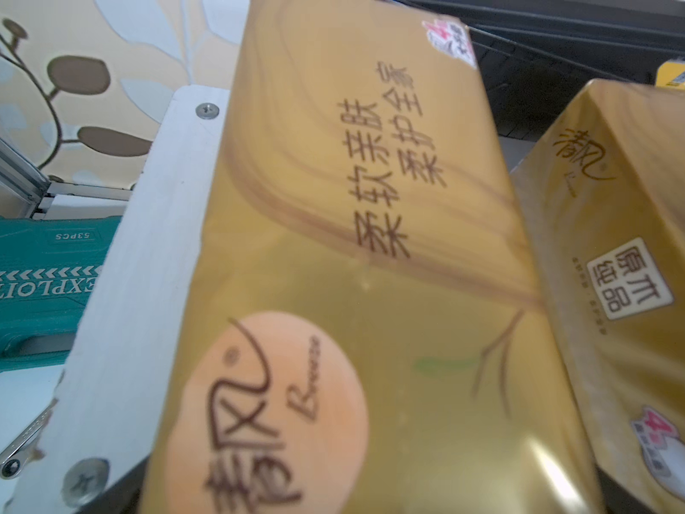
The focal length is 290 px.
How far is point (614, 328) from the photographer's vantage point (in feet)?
0.332

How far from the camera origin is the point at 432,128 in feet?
0.272

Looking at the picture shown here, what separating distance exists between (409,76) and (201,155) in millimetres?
114

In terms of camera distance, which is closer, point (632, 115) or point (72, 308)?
point (632, 115)

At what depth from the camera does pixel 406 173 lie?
73 millimetres

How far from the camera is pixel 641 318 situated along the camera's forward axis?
9.2cm

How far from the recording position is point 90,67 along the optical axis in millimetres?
361

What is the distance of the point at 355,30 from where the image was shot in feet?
0.327

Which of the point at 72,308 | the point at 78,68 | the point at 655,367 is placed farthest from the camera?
the point at 72,308

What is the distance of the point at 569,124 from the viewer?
4.79 inches

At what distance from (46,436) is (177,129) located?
13.2cm

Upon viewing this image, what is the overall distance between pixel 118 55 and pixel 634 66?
470 millimetres

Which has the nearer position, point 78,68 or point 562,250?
point 562,250

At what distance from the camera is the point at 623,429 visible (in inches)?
3.85

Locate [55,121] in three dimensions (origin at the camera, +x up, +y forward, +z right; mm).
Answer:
(176, 434, -394)

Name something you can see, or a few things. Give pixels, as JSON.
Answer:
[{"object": "end gold box", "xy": [358, 266]}]

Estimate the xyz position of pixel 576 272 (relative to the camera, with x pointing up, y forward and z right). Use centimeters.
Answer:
(-0.6, 11.7, 10.3)

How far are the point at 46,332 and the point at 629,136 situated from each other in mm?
579
